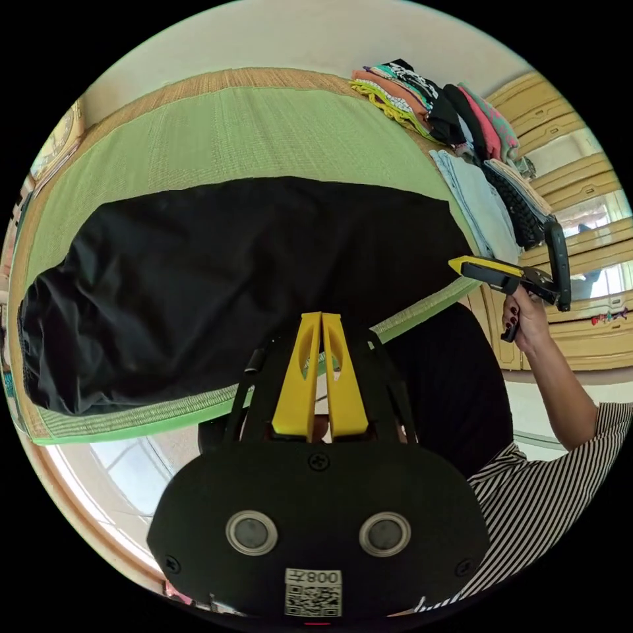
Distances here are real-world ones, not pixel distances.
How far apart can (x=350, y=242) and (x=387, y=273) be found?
85mm

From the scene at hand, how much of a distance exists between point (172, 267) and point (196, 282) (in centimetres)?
5.1

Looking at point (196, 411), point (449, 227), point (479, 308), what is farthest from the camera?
point (479, 308)

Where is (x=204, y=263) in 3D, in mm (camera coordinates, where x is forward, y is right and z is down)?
(224, -160, -84)

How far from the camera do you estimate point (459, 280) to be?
1.310 feet

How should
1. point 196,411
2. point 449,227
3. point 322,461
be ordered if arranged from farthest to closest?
1. point 449,227
2. point 196,411
3. point 322,461

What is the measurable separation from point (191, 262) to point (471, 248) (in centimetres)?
74.3

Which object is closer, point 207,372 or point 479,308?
point 207,372

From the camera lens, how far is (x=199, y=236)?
0.225 meters

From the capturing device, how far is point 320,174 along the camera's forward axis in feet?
1.040

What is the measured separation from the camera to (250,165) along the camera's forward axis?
0.275 meters

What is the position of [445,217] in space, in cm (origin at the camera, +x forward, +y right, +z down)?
(41.0, 37.0, -30.4)

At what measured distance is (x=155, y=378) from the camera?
19.0 cm

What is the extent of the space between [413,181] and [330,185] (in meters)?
0.333

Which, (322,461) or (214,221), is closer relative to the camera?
(322,461)

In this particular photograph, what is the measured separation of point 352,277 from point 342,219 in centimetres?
10.3

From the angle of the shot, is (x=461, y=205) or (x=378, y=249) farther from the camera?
(x=461, y=205)

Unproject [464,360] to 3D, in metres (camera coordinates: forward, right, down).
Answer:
(0.331, 0.326, 0.083)

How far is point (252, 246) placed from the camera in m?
0.243

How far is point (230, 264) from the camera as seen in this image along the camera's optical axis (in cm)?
23.4

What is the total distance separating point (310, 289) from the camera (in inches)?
10.22

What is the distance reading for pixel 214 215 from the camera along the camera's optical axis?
0.231 metres

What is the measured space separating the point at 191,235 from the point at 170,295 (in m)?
0.095
